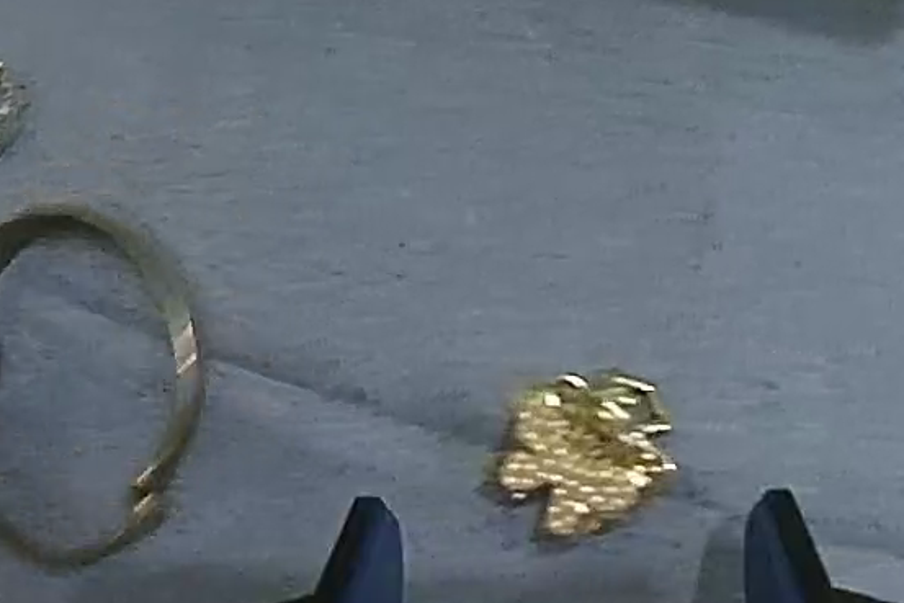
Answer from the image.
### Is a finger opening of 60 mm too small for the gold beaded charm?
A. Yes
B. No
B

### Which side of the image should the gold beaded charm move toward to become horizontally centred?
A. left
B. right
A

